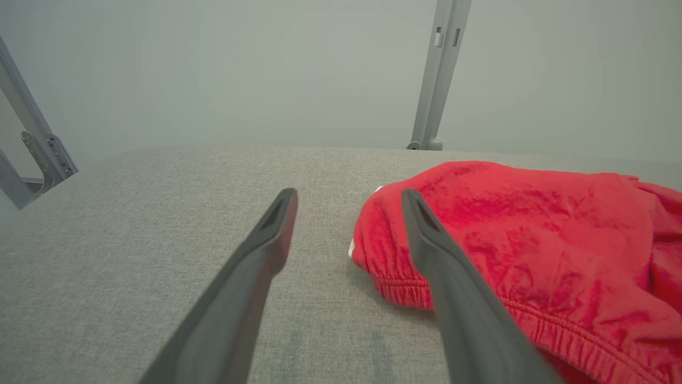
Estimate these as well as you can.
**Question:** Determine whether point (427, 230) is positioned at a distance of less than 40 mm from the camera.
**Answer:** no

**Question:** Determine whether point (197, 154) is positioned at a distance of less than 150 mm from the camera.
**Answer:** no

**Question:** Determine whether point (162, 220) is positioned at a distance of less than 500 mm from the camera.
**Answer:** yes

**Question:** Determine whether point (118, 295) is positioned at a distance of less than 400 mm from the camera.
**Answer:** yes

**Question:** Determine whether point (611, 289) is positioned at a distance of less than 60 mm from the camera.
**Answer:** no

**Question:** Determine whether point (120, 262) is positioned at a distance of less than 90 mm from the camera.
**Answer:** no

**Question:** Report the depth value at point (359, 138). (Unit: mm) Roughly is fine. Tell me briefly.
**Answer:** It's about 671 mm away.

